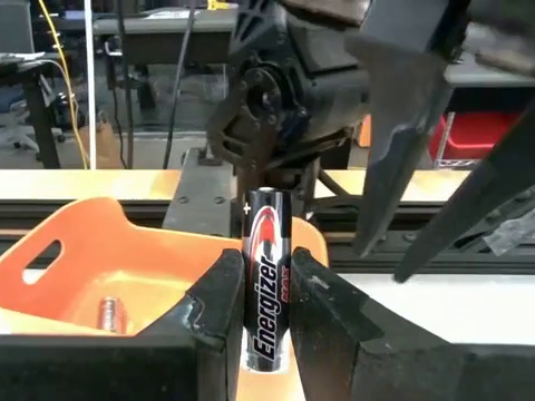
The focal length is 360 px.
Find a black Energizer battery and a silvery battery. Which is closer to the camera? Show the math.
Black Energizer battery: at (263, 240), depth ≈ 9.8 cm
Silvery battery: at (107, 313), depth ≈ 20.5 cm
Comparison: 9.8 < 20.5
Answer: black Energizer battery
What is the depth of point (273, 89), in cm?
18.4
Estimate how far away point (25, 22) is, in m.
2.538
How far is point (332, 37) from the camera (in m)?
0.183
